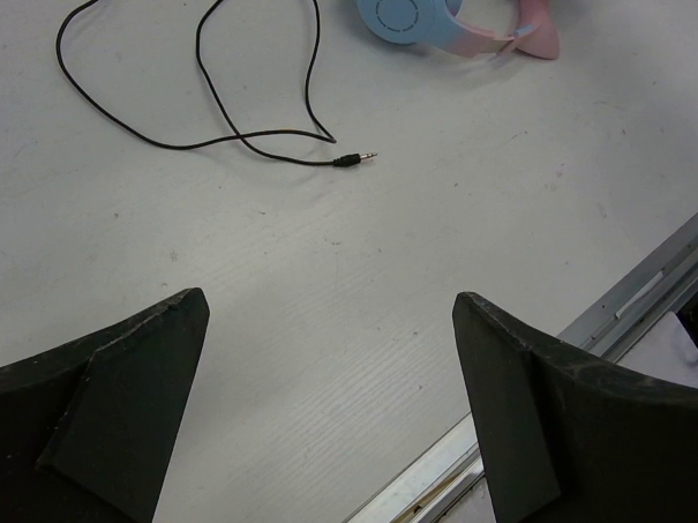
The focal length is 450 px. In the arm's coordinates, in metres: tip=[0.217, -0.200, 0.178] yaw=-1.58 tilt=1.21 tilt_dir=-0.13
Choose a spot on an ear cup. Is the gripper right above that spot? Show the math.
Ear cup: pixel (408, 1)
Spot straight below the gripper: (265, 346)
Offset right in the picture ~ 0.084 m
Offset up in the picture ~ 0.245 m
Picture right, in the arm's axes = (cos(yaw), sin(yaw)) = (cos(-1.58), sin(-1.58)) = (-0.009, -1.000)
Picture up, in the arm's axes = (-sin(yaw), cos(yaw)) = (1.000, -0.009)
Move = offset right * picture right + offset up * picture up = 0.084 * (-0.009, -1.000) + 0.245 * (1.000, -0.009) = (0.244, -0.086) m
New position = tip + move = (0.217, -0.200) + (0.244, -0.086) = (0.461, -0.286) m
Distance to move = sqrt(0.244**2 + (-0.086)**2) = 0.259 m
Lined up (within 0.02 m)? 0.259 >= 0.02, so no
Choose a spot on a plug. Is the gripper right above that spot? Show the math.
Plug: pixel (355, 159)
Spot straight below the gripper: (265, 346)
Offset right in the picture ~ 0.060 m
Offset up in the picture ~ 0.140 m
Picture right, in the arm's axes = (cos(yaw), sin(yaw)) = (cos(-1.58), sin(-1.58)) = (-0.009, -1.000)
Picture up, in the arm's axes = (-sin(yaw), cos(yaw)) = (1.000, -0.009)
Move = offset right * picture right + offset up * picture up = 0.060 * (-0.009, -1.000) + 0.140 * (1.000, -0.009) = (0.139, -0.061) m
New position = tip + move = (0.217, -0.200) + (0.139, -0.061) = (0.356, -0.261) m
Distance to move = sqrt(0.139**2 + (-0.061)**2) = 0.152 m
Lined up (within 0.02 m)? 0.152 >= 0.02, so no
